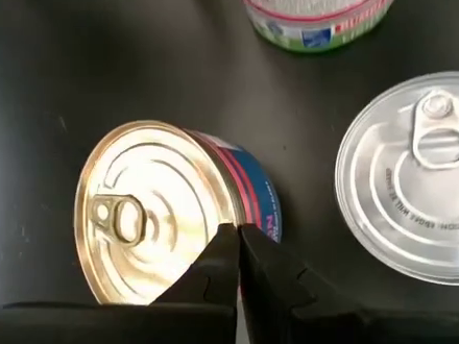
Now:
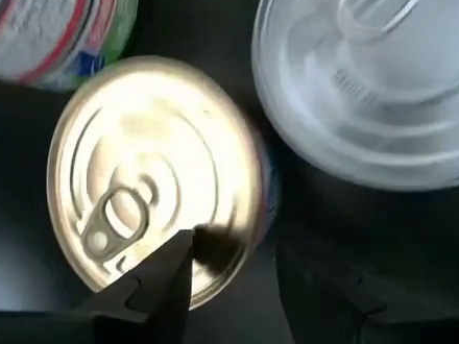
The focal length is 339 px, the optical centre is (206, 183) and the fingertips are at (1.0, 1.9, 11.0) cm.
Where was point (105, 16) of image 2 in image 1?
[362, 17]
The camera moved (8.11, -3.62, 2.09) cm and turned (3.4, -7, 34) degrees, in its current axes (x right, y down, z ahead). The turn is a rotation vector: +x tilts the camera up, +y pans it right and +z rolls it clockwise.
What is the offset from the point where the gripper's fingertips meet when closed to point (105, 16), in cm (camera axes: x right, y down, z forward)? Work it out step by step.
Same point in image 1: (362, 17)
Lens distortion: small
Corrected for the turn = (362, 17) rotated by (-3.4, 7, -34) degrees = (288, -37)
Shift in x = 288 - 105 = 183 px
Pixels from centre = 288 - 206 = 82 px
Depth = (focal length · move right - pixels from centre · move ahead) / shift = (339 · 8.11 - 82 · 2.09) / 183 = (2749.29 - 171.38) / 183 = 2577.91 / 183 = 14.1 cm
Right of the camera ≈ -4.2 cm
Down from the camera ≈ -7.1 cm
Offset = (right, down, depth) - fingertips = (-4.2, -7.1, 14.1) - (1.0, 1.9, 11.0) = (-5.2, -9.0, 3.1) cm
Between the fingers? no
